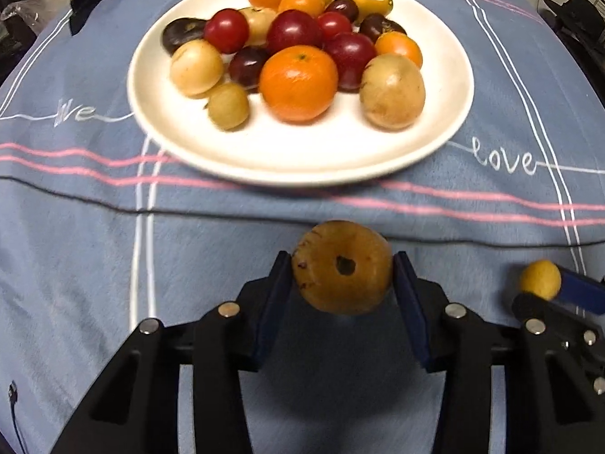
What is the distance between the camera and the large tan round fruit at (x=342, y=261)?
4.5 inches.
Width across the large tan round fruit at (x=342, y=261), please.
1.6 inches.
Which of these two is further from the camera: the white plate at (x=337, y=149), the small brownish-yellow fruit at (x=540, y=278)?
The white plate.
